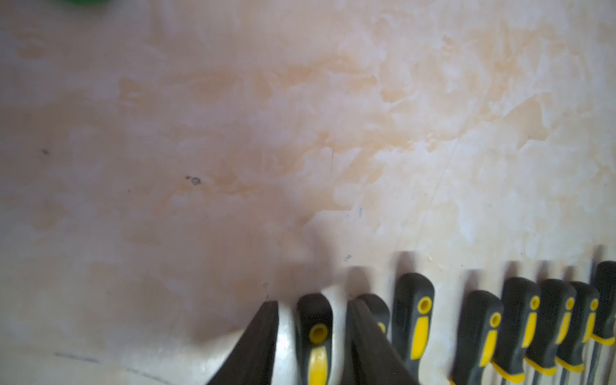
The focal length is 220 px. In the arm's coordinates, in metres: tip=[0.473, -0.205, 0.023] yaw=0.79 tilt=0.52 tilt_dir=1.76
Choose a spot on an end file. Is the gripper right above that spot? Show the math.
End file: pixel (315, 333)
Where the gripper would land: (311, 312)
Offset right in the picture ≈ 0.001 m
Offset up in the picture ≈ -0.007 m
Picture right, in the arm's axes = (cos(yaw), sin(yaw)) = (cos(0.79), sin(0.79)) = (0.704, 0.710)
Picture up, in the arm's axes = (-sin(yaw), cos(yaw)) = (-0.710, 0.704)
Move = offset right × picture right + offset up × picture up = 0.001 × (0.704, 0.710) + (-0.007) × (-0.710, 0.704) = (0.006, -0.004) m
Goal = tip + move = (0.473, -0.205) + (0.006, -0.004) = (0.479, -0.209) m
Length of the move = √(0.006² + (-0.004)²) = 0.007 m
Lined up (within 0.02 m)? 0.007 < 0.02, so yes
